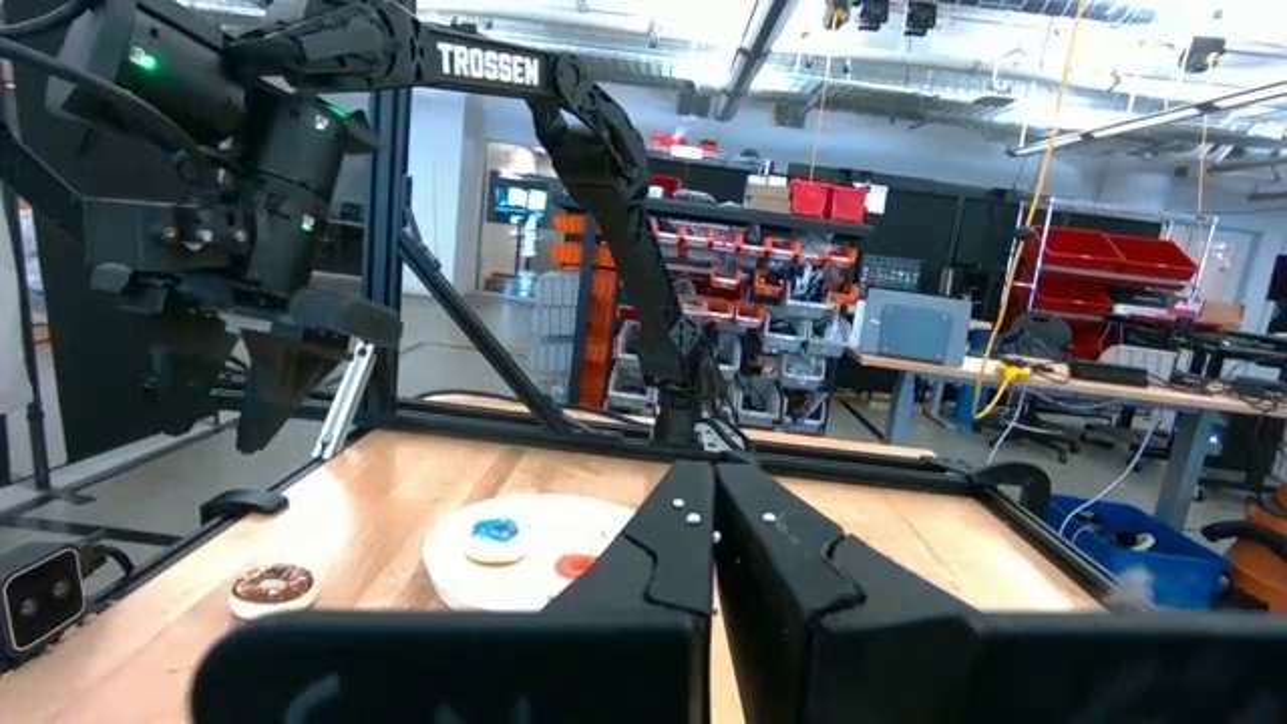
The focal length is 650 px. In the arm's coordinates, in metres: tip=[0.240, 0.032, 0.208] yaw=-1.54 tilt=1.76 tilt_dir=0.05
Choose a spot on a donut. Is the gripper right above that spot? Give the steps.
Donut: at (272, 586)
Where the gripper would land: below the image
Error right in the image ≈ -0.234 m
Error up in the image ≈ 0.279 m
Image right, in the arm's axes = (cos(yaw), sin(yaw)) = (cos(-1.54), sin(-1.54)) = (0.031, -1.000)
Image up, in the arm's axes = (-sin(yaw), cos(yaw)) = (1.000, 0.031)
Move = error right * image right + error up * image up = -0.234 * (0.031, -1.000) + 0.279 * (1.000, 0.031) = (0.272, 0.243) m
Goal = tip + move = (0.240, 0.032) + (0.272, 0.243) = (0.512, 0.275) m
Length of the move = sqrt(0.272^2 + 0.243^2) = 0.365 m
Lined up (within 0.02 m)? 0.365 >= 0.02, so no
